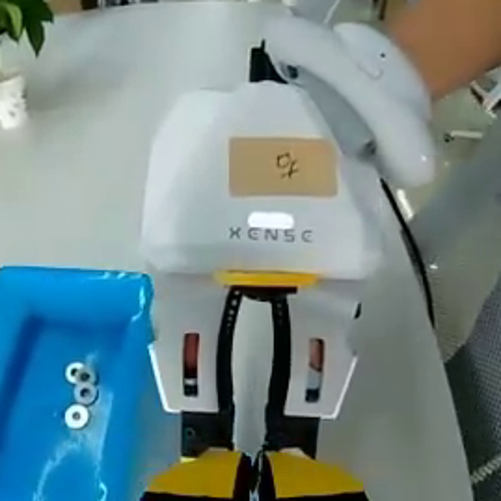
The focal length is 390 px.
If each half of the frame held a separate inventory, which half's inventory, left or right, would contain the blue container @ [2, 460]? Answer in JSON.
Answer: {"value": "left"}
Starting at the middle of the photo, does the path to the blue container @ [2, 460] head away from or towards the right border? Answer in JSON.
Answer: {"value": "away from"}
